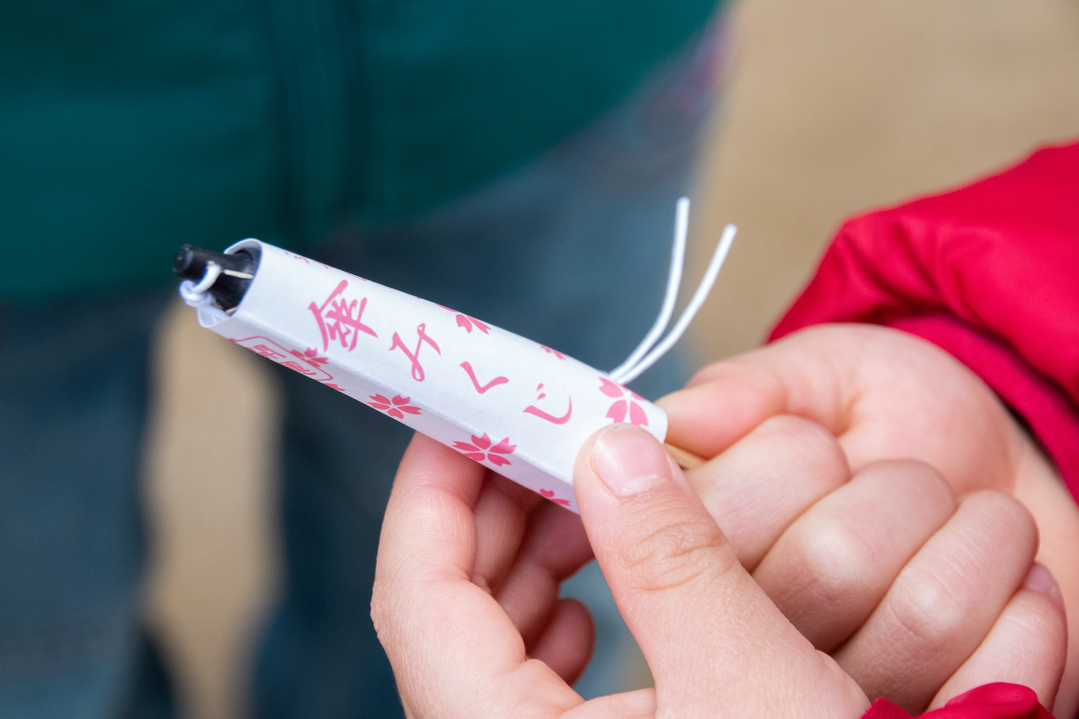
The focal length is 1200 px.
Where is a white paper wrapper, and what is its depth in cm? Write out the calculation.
Location: (431, 369)
Endpoints: (198, 308), (662, 440)
Size in pixels = √((662 - 198)² + (440 - 308)²) = 482 px
Physical size ≈ 6.0 cm
Distance from the camera = focal length · physical size / size in pixels = 1200 · 6.0 / 482 = 14.9 cm
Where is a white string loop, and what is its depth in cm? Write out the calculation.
Location: (667, 308)
Endpoints: (628, 382), (727, 226)
Size in pixels = √((727 - 628)² + (382 - 226)²) = 185 px
Physical size ≈ 2.7 cm
Distance from the camera = focal length · physical size / size in pixels = 1200 · 2.7 / 185 = 17.5 cm
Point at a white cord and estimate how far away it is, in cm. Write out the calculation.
Location: (671, 288)
Endpoints: (617, 380), (688, 200)
Size in pixels = √((688 - 617)² + (380 - 200)²) = 193 px
Physical size ≈ 2.9 cm
Distance from the camera = focal length · physical size / size in pixels = 1200 · 2.9 / 193 = 18.0 cm
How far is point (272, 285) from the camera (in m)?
0.143
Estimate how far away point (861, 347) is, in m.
0.202
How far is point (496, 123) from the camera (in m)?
0.214
